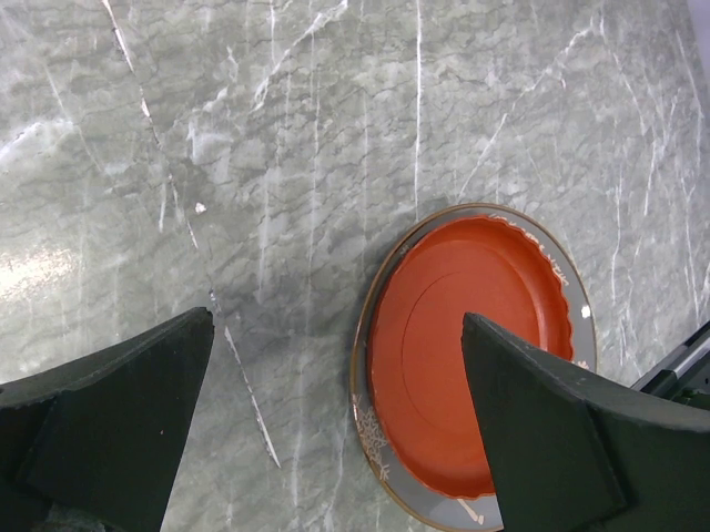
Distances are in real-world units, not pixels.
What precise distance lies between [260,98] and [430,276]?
148 mm

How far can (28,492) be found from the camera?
0.222 ft

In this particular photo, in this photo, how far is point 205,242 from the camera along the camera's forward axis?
22.9cm

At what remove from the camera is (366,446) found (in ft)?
0.787

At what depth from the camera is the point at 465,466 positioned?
0.905ft

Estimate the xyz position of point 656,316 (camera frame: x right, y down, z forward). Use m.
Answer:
(0.295, 0.046, 0.419)

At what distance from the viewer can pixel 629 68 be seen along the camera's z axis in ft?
1.398

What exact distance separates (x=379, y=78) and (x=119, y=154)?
16.8 centimetres

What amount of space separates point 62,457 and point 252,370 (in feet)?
0.538

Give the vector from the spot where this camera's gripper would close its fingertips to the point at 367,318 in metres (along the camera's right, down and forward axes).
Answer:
(0.014, 0.010, 0.097)

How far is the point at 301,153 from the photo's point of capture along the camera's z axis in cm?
25.8

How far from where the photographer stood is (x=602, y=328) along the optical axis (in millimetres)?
380

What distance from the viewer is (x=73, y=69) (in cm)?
20.6

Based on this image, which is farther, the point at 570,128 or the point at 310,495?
the point at 570,128

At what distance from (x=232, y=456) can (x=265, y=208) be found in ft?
0.443

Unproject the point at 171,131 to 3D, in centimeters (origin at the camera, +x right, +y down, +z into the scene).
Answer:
(-9.5, -7.2, 22.5)

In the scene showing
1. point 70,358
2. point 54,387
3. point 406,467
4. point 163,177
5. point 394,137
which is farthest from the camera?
point 394,137

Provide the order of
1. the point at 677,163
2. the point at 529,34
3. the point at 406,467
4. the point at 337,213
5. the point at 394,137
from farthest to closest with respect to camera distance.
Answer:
the point at 677,163, the point at 529,34, the point at 394,137, the point at 337,213, the point at 406,467

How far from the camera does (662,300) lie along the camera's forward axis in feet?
1.401

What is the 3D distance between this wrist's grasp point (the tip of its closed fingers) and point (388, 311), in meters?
0.109

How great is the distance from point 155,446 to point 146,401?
14 millimetres

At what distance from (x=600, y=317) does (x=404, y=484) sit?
243 millimetres

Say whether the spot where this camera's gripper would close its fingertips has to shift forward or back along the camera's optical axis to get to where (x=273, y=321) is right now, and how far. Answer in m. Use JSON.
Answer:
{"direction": "forward", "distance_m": 0.094}

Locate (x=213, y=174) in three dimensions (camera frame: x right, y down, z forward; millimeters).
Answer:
(-75, -51, 234)

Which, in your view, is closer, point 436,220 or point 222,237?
point 222,237

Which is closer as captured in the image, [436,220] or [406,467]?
[406,467]

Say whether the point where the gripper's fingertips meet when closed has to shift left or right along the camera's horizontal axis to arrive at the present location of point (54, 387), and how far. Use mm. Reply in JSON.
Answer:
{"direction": "left", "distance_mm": 49}
